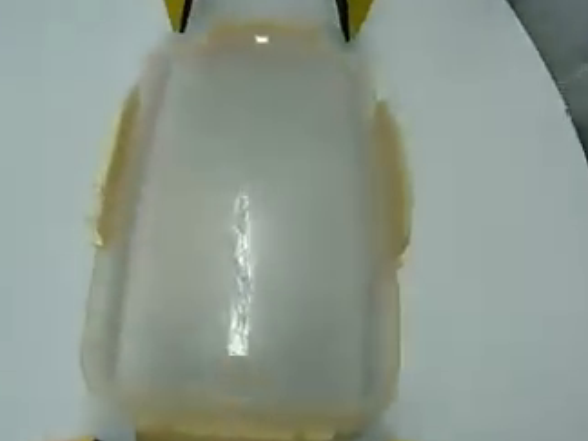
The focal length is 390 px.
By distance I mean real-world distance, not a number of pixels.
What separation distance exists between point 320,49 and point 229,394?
17.3 cm

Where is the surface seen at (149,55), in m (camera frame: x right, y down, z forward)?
(-0.074, -0.092, 0.184)

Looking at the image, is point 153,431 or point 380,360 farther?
point 380,360

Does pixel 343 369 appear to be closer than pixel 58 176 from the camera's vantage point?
Yes

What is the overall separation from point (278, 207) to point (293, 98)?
0.058 meters

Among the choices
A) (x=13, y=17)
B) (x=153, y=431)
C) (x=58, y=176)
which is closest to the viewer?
(x=153, y=431)

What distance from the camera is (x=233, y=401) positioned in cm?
12.1

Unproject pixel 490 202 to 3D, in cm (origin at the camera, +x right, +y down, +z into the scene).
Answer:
(9.5, -1.1, 16.7)

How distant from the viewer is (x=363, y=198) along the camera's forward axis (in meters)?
0.159

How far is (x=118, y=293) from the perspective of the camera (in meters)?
0.132

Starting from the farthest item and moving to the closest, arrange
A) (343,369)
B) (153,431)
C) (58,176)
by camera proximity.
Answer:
(58,176) → (343,369) → (153,431)

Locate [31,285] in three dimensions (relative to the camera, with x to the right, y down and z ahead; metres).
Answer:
(-0.107, 0.024, 0.129)

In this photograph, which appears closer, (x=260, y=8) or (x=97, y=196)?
(x=97, y=196)

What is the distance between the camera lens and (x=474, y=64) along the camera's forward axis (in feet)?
0.684

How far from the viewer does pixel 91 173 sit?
0.498ft

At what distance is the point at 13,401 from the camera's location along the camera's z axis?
109 millimetres

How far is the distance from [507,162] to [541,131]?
0.159 feet

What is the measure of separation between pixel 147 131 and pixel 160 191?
0.108 feet

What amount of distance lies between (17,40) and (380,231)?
25.6 centimetres

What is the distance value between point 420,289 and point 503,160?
0.091 m

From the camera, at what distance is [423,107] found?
0.185 m

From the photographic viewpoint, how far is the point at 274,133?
0.547 feet

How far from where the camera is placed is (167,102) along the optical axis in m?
0.170
